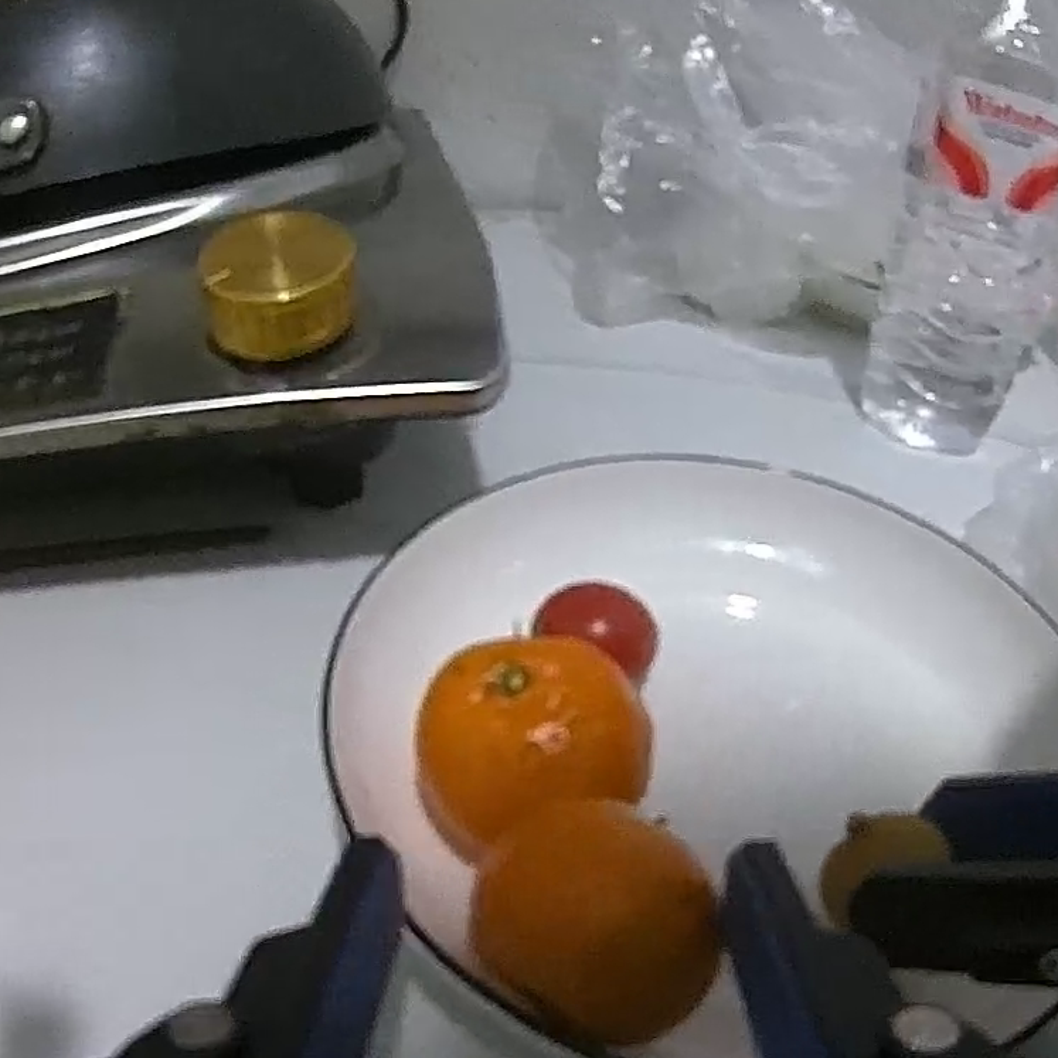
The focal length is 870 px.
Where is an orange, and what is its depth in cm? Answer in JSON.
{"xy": [596, 918], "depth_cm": 11.4}
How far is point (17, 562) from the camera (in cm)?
23.9
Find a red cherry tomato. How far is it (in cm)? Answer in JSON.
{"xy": [612, 618], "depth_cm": 19.1}
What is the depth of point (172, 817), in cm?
17.7
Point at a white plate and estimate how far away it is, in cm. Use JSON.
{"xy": [840, 662], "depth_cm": 21.8}
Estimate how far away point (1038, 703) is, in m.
0.19
